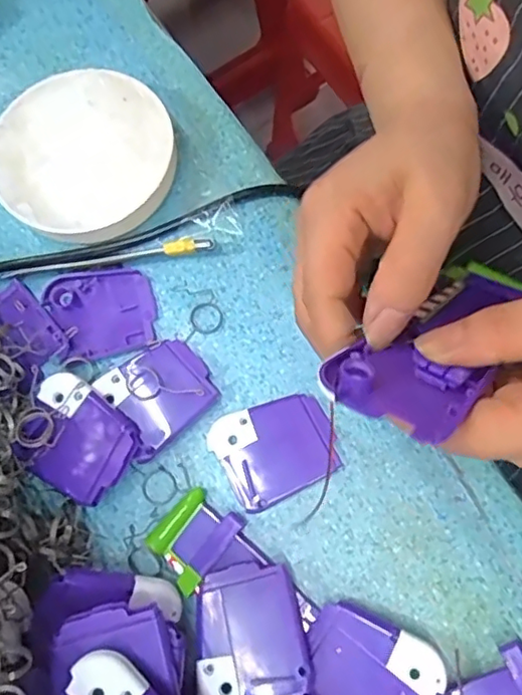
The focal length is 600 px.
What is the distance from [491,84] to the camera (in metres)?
0.272

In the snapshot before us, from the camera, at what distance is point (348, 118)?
52.3 centimetres

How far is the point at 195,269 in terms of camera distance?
0.350m

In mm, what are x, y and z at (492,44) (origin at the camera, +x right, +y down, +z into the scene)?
(105, -138, 262)

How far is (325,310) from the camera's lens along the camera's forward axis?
23.6cm

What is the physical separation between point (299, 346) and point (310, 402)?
33 mm

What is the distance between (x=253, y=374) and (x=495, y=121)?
0.180m

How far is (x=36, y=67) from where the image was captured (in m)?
0.394

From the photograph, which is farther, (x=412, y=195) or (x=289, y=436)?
(x=289, y=436)

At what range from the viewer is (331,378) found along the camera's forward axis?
0.728ft

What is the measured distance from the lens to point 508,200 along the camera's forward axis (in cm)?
32.0

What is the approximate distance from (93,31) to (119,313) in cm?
20.2

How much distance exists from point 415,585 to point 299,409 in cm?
10.6

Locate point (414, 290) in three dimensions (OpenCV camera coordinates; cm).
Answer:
(6.1, -2.3, 23.5)

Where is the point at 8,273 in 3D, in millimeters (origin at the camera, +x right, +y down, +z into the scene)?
(-147, -43, 351)

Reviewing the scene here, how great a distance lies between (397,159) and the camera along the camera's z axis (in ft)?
0.776

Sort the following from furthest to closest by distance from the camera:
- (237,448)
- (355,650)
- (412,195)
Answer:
1. (237,448)
2. (355,650)
3. (412,195)

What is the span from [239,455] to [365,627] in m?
0.103

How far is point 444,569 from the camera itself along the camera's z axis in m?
0.304

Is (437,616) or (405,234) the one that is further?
(437,616)

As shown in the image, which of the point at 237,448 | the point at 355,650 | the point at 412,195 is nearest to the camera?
the point at 412,195

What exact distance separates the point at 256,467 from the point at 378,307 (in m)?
0.124

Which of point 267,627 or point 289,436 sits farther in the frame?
point 289,436
